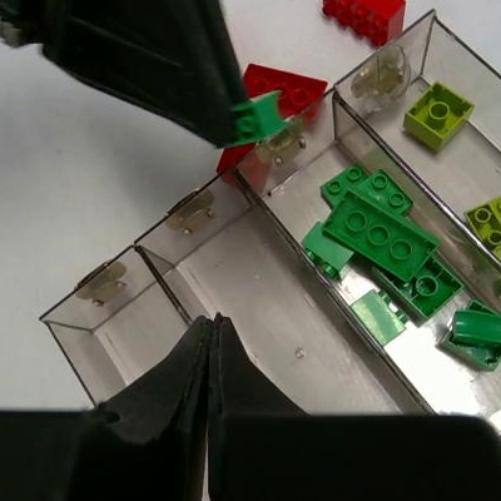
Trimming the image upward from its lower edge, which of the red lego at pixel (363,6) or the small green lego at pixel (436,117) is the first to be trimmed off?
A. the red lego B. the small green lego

B

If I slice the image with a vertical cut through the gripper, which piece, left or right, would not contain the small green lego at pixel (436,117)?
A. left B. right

A

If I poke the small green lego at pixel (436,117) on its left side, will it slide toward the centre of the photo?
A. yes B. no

B

